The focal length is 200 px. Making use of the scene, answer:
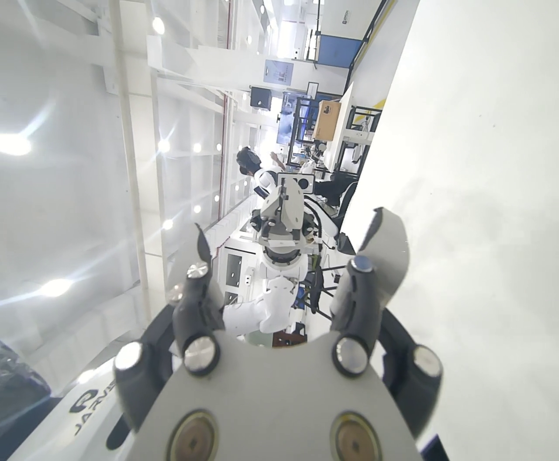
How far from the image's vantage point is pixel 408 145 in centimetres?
32.9

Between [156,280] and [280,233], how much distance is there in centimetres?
443.2

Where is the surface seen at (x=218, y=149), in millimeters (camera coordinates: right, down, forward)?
(-1889, -1678, 4848)

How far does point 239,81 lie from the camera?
3694 millimetres

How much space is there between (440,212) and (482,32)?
195mm

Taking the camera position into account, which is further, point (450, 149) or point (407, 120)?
point (407, 120)

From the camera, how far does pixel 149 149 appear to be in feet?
10.49

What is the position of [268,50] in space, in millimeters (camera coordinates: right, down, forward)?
(-573, -3844, 4490)

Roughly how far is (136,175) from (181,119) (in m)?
1.39

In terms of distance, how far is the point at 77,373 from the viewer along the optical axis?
296.9 cm

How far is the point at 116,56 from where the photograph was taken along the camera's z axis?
2.81 metres

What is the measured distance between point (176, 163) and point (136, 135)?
0.78 meters

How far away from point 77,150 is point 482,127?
407.3 centimetres

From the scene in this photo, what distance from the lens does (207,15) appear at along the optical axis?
141.46 inches

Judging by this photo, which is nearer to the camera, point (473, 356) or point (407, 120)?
point (473, 356)

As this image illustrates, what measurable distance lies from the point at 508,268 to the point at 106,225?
438.3 cm

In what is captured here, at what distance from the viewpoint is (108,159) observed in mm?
3021

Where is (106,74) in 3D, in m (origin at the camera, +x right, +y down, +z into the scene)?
(-2.719, -2.072, 2.822)

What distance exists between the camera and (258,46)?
4.49 m

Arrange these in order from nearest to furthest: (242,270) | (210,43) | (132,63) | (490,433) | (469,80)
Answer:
(490,433) < (469,80) < (132,63) < (210,43) < (242,270)

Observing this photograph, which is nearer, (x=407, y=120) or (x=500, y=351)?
(x=500, y=351)

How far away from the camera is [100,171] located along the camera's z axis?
294.5 cm

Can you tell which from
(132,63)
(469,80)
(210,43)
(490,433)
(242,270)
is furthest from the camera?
(242,270)
